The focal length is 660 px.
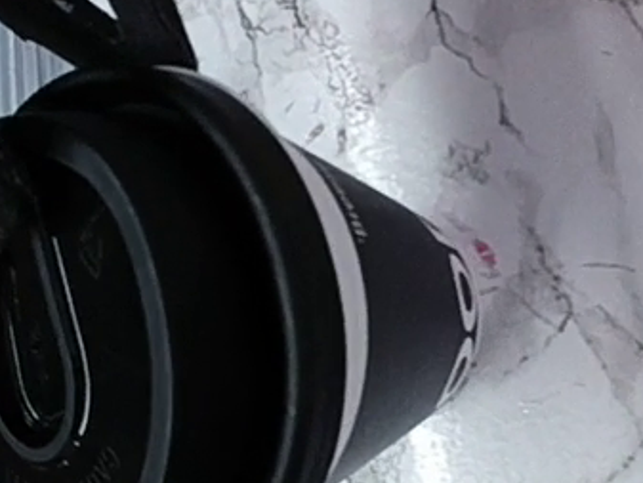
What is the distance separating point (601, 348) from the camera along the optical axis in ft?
0.540

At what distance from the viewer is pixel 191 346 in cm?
7.5

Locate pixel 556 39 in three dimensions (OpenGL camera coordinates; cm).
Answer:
(6.8, 5.8, -17.6)

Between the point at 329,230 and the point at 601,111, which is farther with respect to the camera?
the point at 601,111

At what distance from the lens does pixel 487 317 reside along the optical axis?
7.16 inches

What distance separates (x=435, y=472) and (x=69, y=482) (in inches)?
4.95

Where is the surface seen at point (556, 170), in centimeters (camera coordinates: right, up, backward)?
(6.5, 2.0, -17.5)

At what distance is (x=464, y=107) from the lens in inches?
7.47

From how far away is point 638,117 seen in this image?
0.163 metres

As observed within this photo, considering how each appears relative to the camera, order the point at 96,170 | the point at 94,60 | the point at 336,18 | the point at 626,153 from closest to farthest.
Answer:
1. the point at 96,170
2. the point at 94,60
3. the point at 626,153
4. the point at 336,18

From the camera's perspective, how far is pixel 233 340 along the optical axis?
80mm

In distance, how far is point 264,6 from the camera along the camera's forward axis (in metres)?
0.231

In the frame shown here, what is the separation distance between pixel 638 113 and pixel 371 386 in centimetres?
11.8

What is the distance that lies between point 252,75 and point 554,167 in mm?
112

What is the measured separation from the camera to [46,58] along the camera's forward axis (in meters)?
0.301

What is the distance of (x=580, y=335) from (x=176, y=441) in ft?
0.420

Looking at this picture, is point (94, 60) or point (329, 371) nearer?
point (329, 371)

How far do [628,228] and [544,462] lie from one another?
0.223 feet

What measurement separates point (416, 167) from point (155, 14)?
109 millimetres

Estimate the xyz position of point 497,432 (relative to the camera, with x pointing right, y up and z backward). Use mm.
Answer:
(50, -54, -178)

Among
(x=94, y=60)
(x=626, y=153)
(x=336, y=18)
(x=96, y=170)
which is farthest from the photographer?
(x=336, y=18)

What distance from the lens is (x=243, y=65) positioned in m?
0.234
